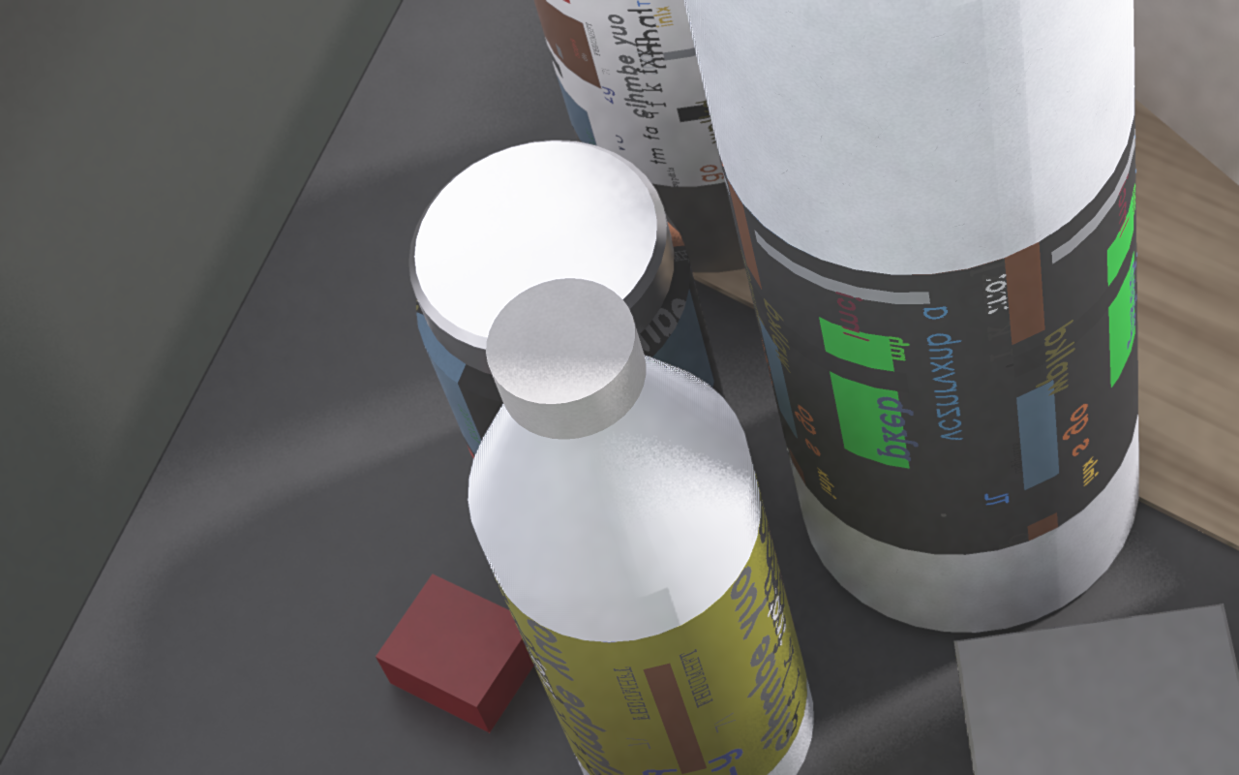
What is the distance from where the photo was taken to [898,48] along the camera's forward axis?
17.68 inches

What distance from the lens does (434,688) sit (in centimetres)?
63.9

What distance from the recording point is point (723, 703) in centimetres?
56.9

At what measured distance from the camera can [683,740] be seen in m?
0.576

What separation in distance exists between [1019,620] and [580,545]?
0.527ft

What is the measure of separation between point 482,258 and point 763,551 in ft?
0.328

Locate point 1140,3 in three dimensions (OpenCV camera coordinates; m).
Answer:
(0.141, -0.104, 0.680)

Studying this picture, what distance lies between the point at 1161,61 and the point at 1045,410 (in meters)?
0.172

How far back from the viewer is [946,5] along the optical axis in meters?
0.441

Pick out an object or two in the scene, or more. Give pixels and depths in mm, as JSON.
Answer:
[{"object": "bottle", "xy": [634, 547], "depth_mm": 515}]

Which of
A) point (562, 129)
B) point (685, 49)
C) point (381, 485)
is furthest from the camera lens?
point (562, 129)

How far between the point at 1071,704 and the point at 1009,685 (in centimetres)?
1.5

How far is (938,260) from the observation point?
50.2cm

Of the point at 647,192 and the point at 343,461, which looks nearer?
the point at 647,192

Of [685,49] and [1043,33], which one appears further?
[685,49]

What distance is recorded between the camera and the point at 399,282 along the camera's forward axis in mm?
730

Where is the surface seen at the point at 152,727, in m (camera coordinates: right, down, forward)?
(-0.123, 0.090, 0.663)

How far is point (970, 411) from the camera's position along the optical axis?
0.548 m
